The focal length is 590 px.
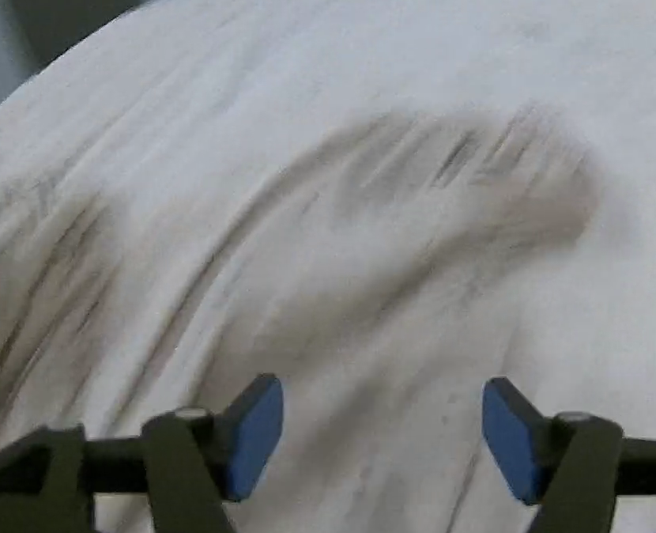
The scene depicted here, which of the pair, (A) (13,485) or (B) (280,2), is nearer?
(A) (13,485)

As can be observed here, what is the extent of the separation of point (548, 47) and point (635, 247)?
1.067ft

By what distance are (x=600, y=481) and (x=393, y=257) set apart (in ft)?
1.005

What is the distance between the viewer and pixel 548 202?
40.5 cm

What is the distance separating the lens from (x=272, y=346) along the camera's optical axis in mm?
350

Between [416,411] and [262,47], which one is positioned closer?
[416,411]

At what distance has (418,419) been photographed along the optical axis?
29.1 centimetres

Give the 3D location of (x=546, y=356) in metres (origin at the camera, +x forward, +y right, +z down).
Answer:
(0.307, 0.120, 0.050)

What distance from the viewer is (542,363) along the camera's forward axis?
0.303 meters

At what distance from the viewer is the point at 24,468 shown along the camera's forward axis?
0.260 ft

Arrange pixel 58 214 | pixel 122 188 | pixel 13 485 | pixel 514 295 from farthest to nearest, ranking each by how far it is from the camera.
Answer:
pixel 122 188 > pixel 58 214 > pixel 514 295 > pixel 13 485

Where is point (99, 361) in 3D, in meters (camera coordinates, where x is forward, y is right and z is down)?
(0.393, -0.164, 0.067)

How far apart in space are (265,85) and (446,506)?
56.0cm

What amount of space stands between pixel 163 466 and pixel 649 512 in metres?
0.209

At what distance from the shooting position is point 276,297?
14.83 inches

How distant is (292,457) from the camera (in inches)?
11.52

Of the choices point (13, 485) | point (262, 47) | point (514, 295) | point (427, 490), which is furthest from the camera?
point (262, 47)

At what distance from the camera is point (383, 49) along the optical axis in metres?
0.676

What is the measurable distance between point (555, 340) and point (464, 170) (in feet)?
0.482

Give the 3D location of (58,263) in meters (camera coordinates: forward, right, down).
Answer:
(0.422, -0.210, -0.002)

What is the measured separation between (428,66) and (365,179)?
261 millimetres

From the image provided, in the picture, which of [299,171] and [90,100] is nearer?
[299,171]

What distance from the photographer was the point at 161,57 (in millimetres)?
881
